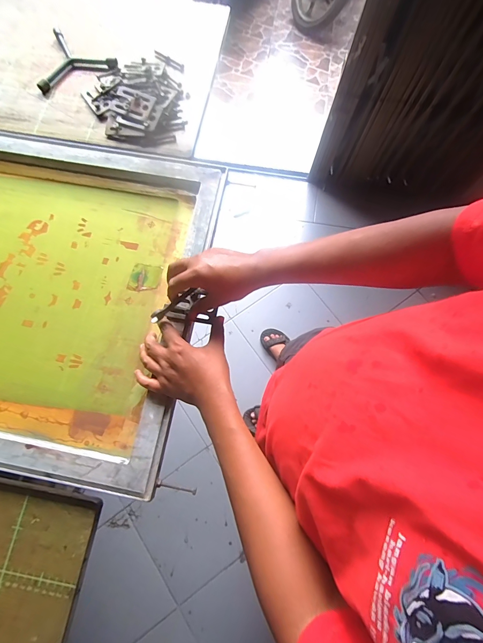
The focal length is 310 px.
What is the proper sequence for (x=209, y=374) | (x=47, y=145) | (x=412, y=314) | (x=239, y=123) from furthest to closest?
1. (x=239, y=123)
2. (x=47, y=145)
3. (x=209, y=374)
4. (x=412, y=314)

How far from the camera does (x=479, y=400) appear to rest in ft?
0.61

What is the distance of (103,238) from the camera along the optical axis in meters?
0.52

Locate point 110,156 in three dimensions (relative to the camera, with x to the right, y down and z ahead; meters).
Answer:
(-0.226, -0.285, 0.536)

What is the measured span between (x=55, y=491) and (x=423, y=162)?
1814mm

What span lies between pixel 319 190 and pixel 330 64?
3.188ft

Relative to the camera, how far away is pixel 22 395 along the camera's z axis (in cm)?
45.7

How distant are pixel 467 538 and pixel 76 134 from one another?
0.75 metres

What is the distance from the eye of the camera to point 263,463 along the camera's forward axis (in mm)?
348

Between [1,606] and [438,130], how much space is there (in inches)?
73.31

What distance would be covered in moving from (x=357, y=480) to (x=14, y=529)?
18.08 inches

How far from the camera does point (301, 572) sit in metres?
0.28

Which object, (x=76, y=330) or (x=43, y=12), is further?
(x=43, y=12)

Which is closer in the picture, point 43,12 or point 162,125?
point 162,125

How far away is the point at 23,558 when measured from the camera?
406mm

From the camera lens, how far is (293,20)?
2.07 m

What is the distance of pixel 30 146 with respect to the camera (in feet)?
1.77

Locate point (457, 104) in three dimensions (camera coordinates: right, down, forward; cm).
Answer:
(82.2, -82.8, 118.2)

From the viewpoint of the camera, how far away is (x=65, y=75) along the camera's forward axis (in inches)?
24.31

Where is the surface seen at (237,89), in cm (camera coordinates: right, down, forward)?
(-2.4, -138.6, 185.4)

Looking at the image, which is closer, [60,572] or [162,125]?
[60,572]

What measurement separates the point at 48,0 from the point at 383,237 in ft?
2.84

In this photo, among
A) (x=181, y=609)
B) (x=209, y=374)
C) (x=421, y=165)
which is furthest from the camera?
(x=421, y=165)
